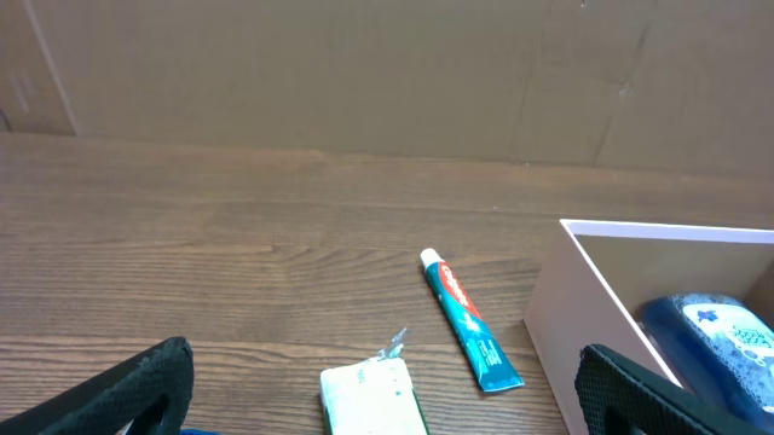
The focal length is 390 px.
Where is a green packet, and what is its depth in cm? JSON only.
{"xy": [367, 388], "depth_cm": 24.0}
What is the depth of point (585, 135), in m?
0.61
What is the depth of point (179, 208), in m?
0.44
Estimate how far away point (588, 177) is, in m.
0.60
